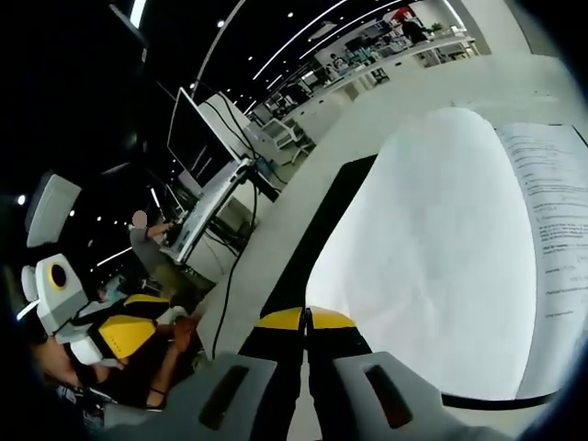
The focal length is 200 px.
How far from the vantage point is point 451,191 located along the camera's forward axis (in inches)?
6.29

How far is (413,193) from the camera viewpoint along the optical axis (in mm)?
192

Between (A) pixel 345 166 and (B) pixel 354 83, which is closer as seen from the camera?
(A) pixel 345 166

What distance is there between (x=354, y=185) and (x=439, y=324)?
0.802ft

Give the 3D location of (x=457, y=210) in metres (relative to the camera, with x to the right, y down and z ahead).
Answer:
(0.151, -0.014, 0.144)

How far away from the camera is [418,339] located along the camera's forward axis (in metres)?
0.103

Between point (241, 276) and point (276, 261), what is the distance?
10.0 centimetres

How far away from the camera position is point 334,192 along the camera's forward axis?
328 mm

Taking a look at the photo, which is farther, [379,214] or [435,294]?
[379,214]

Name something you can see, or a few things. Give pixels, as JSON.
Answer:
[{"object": "printed sheet", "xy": [556, 203]}]

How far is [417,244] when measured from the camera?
0.516 feet

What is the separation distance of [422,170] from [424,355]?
7.96 inches

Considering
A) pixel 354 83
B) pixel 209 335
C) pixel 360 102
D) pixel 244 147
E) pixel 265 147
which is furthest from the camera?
pixel 244 147

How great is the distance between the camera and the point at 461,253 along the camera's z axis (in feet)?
0.393

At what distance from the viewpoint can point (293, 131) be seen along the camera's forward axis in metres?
2.816

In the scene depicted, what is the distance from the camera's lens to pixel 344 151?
42.9 centimetres

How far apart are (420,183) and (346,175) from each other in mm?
162

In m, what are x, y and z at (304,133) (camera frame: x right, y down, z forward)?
(0.042, -1.493, 2.934)
